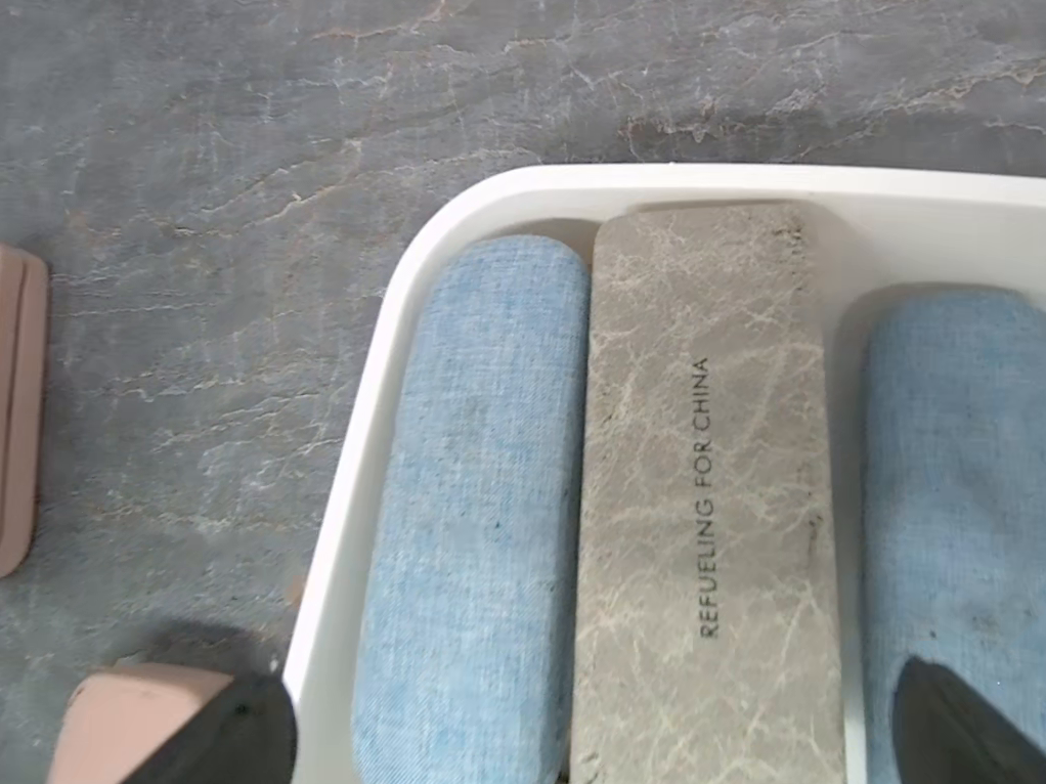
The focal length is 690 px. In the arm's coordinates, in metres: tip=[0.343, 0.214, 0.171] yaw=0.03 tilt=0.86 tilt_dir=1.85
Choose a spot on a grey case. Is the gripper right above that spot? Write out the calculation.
Grey case: pixel (709, 539)
Spot straight below the gripper: (691, 654)
Offset right in the image ≈ 0.006 m
Offset up in the image ≈ 0.026 m
Image right, in the arm's axes = (cos(yaw), sin(yaw)) = (cos(0.03), sin(0.03)) = (1.000, 0.030)
Image up, in the arm's axes = (-sin(yaw), cos(yaw)) = (-0.030, 1.000)
Move = offset right × image right + offset up × image up = 0.006 × (1.000, 0.030) + 0.026 × (-0.030, 1.000) = (0.005, 0.026) m
New position = tip + move = (0.343, 0.214) + (0.005, 0.026) = (0.348, 0.240) m
Length of the move = √(0.005² + 0.026²) = 0.026 m
Lined up (within 0.02 m)? 0.026 ≥ 0.02, so no
